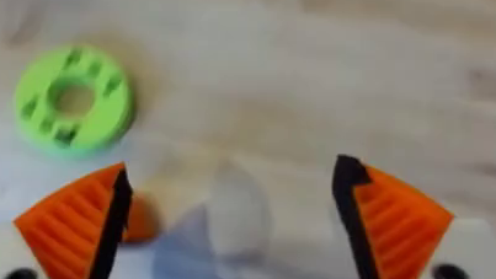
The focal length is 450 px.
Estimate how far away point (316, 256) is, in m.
0.339
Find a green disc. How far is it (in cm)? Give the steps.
Pixel: (72, 132)
Opposite edges: (15, 113), (129, 90)
Apparent span = √((129 − 15)² + (113 − 90)²) = 116 px
Physical span ≈ 9.0 cm
Depth = focal length × physical span ÷ apparent span = 450 × 9.0 ÷ 116 = 34.9 cm
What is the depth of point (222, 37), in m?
0.383
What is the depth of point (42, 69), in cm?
35.6
